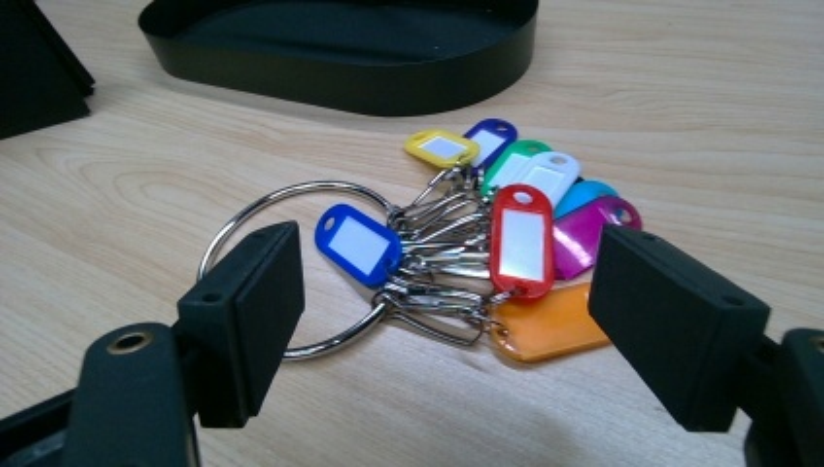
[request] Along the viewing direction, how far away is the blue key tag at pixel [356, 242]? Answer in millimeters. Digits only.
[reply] 157
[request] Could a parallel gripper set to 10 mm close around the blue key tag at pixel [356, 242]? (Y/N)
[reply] N
